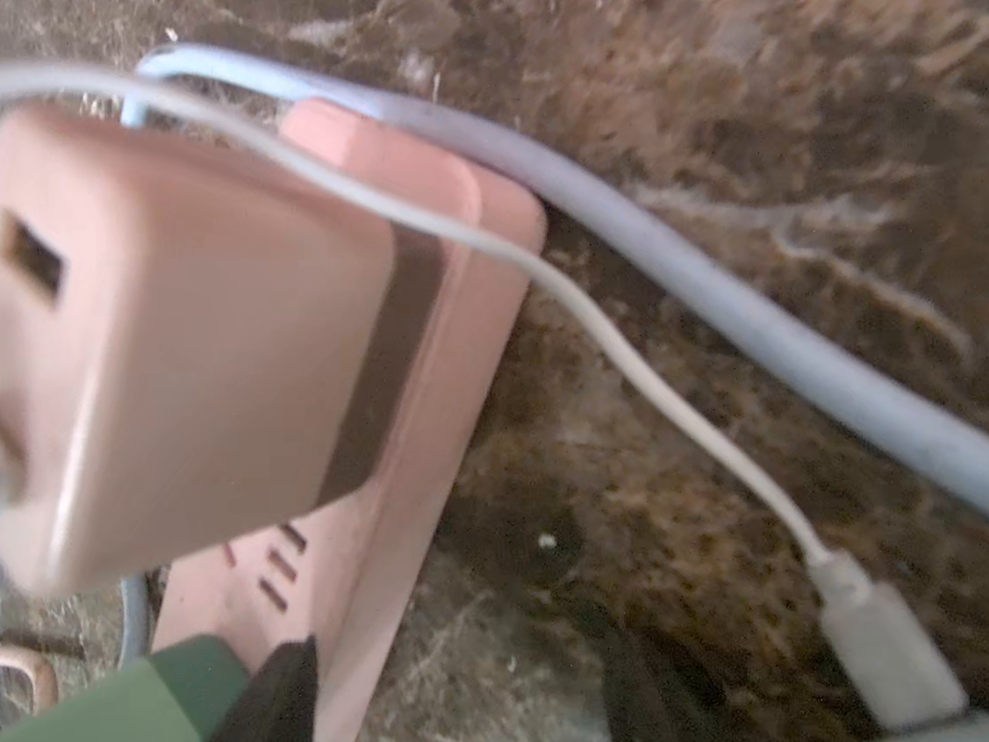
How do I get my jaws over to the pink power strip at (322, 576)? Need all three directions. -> 2.4 centimeters left, 0.9 centimeters up, 0.9 centimeters forward.
